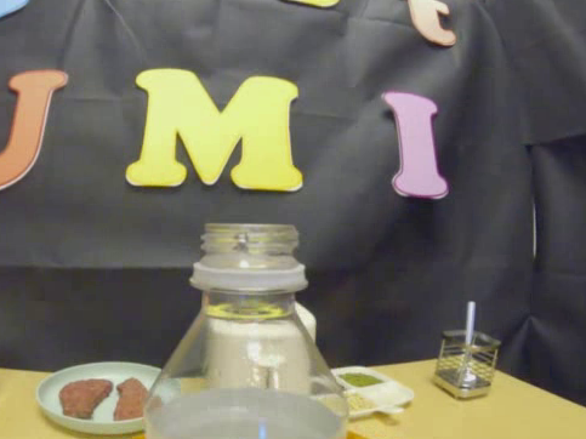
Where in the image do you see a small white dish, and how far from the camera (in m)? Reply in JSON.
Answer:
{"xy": [375, 389], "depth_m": 0.533}

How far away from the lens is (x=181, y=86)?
73.6 centimetres

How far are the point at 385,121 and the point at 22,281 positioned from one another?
0.85m

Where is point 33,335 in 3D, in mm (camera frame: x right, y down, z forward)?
(-454, 218, 546)

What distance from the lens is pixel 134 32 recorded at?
718 millimetres

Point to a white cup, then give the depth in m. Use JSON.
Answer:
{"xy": [252, 351], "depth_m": 0.100}

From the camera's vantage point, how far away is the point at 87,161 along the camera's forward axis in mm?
641

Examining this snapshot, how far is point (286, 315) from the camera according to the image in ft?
0.36

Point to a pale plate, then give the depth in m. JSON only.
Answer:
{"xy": [96, 426], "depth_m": 0.336}

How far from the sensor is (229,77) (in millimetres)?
777

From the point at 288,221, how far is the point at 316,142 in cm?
20.8

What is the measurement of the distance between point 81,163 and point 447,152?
833mm

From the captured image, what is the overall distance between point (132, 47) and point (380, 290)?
801 millimetres

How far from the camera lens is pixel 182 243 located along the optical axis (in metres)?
0.68

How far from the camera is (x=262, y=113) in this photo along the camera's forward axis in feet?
2.58

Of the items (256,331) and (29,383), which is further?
(29,383)

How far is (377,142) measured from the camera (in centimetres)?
85.8

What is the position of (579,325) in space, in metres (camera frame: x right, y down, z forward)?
(0.812, 0.285, 0.829)

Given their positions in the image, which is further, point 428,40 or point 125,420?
point 428,40

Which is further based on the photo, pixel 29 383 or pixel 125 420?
pixel 29 383

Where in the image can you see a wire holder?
(466, 364)
